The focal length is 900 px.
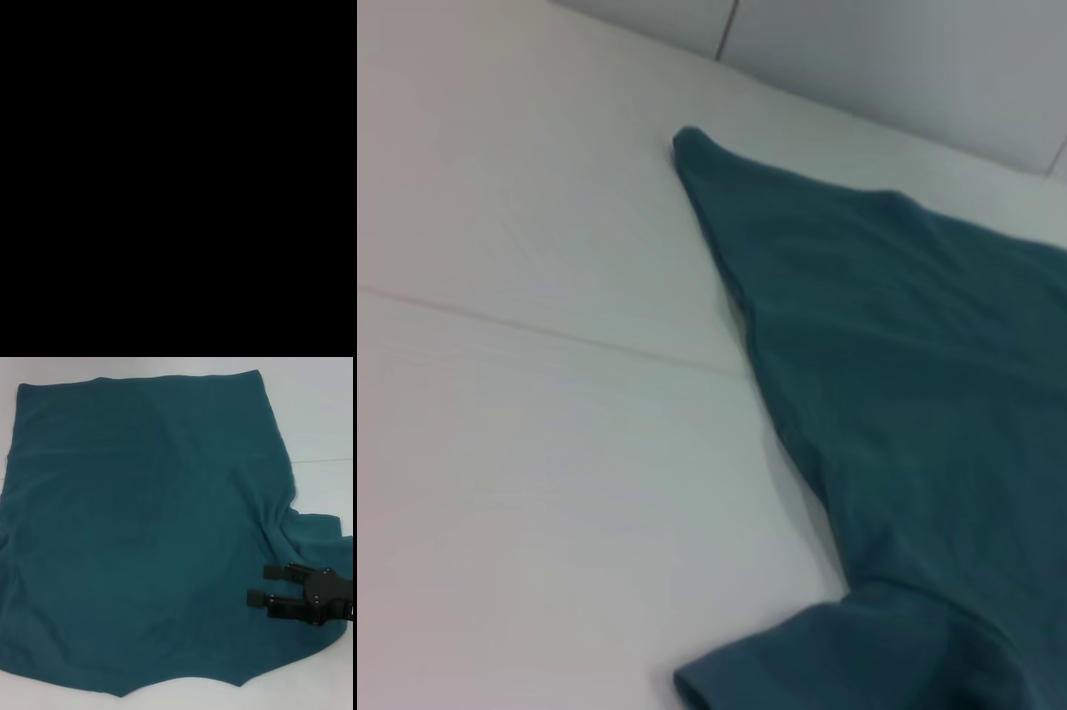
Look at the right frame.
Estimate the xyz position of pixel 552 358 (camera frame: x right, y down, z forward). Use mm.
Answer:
(-60, 1, 345)

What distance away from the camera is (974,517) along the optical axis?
344 mm

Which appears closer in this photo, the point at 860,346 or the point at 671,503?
the point at 671,503

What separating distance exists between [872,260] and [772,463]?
0.255 m

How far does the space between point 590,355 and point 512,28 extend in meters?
0.465

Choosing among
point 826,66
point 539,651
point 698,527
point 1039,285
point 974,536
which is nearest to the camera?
point 539,651

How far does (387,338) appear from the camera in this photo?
320 mm

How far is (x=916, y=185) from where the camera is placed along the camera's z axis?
0.763m

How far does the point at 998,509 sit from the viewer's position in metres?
0.356

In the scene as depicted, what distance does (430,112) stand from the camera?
1.694 feet

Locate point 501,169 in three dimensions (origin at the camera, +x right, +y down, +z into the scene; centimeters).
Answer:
(-11.1, -9.8, 48.3)

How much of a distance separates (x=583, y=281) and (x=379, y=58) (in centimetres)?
25.8

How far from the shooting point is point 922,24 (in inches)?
35.66

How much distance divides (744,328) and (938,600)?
6.65 inches

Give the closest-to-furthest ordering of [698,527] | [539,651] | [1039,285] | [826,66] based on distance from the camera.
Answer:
[539,651]
[698,527]
[1039,285]
[826,66]

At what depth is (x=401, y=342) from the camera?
1.051 ft

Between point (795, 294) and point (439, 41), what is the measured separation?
33.3 centimetres

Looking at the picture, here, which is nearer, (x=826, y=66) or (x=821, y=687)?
(x=821, y=687)

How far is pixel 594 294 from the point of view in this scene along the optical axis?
1.312 feet

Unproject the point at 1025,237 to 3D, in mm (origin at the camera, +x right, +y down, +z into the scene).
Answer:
(260, -98, 744)

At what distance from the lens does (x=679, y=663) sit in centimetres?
24.1

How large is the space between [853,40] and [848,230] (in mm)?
392

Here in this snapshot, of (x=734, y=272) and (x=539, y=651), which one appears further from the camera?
(x=734, y=272)
